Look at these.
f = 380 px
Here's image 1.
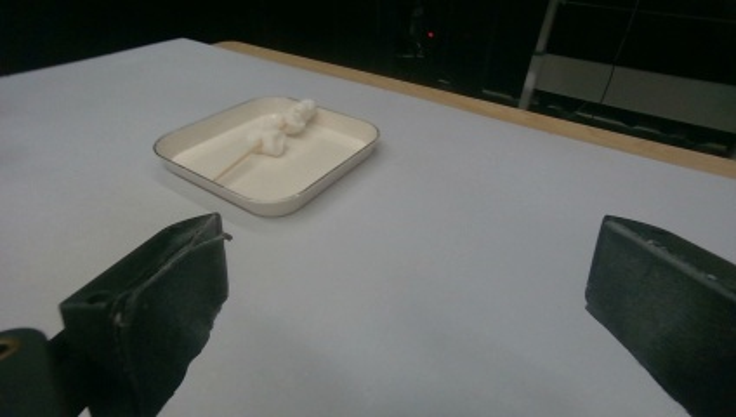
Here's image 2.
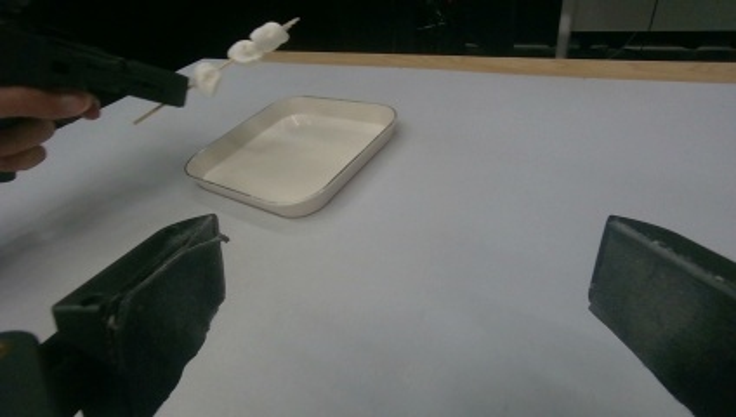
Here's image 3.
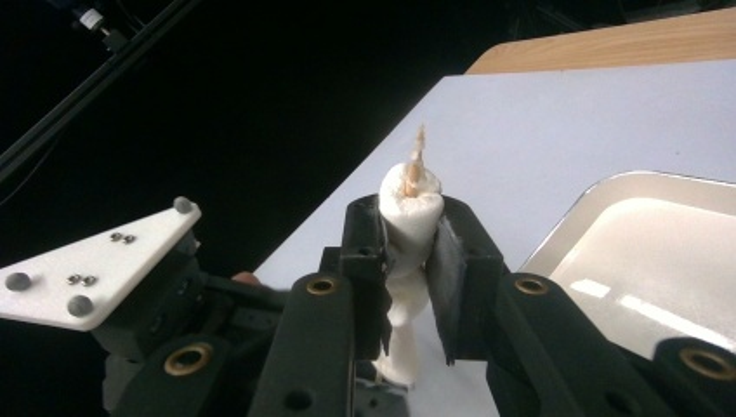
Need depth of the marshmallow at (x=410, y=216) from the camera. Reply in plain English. Close to 9.0 centimetres.
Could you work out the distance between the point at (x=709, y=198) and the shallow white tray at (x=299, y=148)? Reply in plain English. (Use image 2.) About 29.4 centimetres.
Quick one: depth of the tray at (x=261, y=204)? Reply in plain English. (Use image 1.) 25.2 centimetres, roughly.
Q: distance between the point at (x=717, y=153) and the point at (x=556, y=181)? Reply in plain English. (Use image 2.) Straight line: 10.2 centimetres.
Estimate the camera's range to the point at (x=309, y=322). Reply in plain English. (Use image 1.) The point at (x=309, y=322) sits about 19.8 centimetres away.
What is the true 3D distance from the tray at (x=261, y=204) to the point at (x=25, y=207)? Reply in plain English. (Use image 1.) It's about 17.3 centimetres.
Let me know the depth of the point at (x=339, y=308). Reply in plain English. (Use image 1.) It's roughly 20.6 centimetres from the lens.
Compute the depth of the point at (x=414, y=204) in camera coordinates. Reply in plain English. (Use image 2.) The depth is 25.9 centimetres.
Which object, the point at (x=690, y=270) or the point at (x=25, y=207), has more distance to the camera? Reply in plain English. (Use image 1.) Farther: the point at (x=25, y=207)
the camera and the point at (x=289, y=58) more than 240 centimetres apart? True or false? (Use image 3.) false
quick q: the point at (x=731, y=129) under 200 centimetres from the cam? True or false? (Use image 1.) true
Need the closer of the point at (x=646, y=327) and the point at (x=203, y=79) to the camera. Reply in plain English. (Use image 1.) The point at (x=646, y=327).
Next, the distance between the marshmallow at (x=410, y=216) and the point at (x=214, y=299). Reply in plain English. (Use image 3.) That's roughly 13.4 centimetres.
